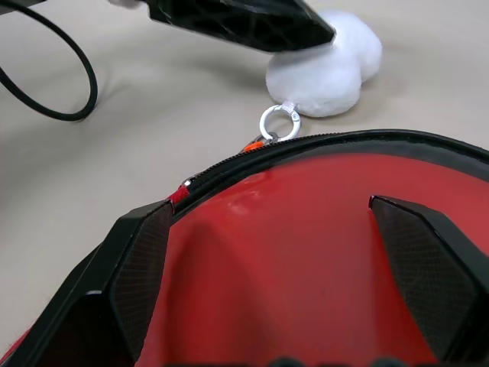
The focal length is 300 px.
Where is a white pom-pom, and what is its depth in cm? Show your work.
Location: (322, 78)
Endpoints: (291, 101), (369, 29)
Span in the image = √((369 - 291)² + (101 - 29)²) = 106 px
Physical span ≈ 5.9 cm
Distance = focal length · physical span / span in the image = 300 · 5.9 / 106 = 16.7 cm
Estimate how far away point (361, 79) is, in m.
0.171
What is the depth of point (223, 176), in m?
0.122
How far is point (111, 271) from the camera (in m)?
0.061
